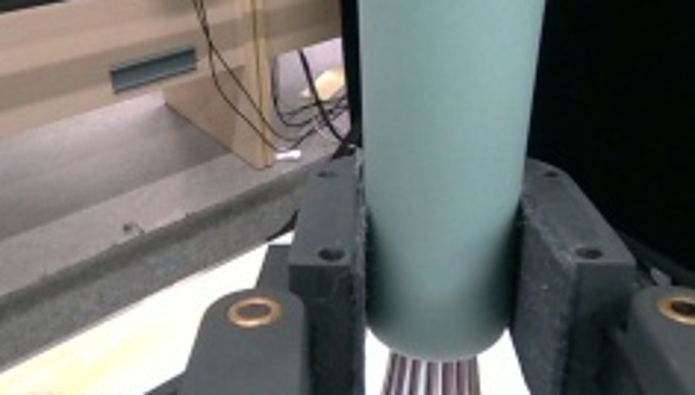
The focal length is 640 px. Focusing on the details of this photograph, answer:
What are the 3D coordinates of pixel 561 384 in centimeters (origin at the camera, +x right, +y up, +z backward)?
(2.7, -2.4, -8.1)

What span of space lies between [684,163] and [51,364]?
69.0 cm

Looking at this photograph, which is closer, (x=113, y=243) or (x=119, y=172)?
(x=113, y=243)

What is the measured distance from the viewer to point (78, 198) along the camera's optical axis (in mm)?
1714

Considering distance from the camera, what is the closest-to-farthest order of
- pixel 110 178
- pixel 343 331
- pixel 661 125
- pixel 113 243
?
pixel 343 331 < pixel 661 125 < pixel 113 243 < pixel 110 178

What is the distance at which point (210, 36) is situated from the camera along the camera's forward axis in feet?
5.038

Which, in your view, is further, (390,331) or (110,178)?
(110,178)

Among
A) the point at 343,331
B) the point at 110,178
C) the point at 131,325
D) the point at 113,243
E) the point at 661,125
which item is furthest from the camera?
the point at 110,178

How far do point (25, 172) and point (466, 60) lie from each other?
1.961 m

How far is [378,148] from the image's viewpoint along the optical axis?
87 mm

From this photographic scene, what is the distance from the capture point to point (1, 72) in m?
1.292

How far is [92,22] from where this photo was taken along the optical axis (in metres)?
1.354

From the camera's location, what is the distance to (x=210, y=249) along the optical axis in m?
1.557

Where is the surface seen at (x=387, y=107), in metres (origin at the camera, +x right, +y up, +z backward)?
(0.005, 0.012, -0.083)

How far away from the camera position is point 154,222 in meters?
1.627

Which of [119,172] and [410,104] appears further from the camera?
[119,172]

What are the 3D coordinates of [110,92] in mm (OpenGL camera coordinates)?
(-533, 237, -1451)

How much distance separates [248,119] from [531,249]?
168.7 centimetres

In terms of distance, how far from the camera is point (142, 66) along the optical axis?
1.470m

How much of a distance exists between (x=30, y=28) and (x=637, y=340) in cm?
143.2

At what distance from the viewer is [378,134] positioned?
0.086 metres

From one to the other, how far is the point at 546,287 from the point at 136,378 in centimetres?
43.9
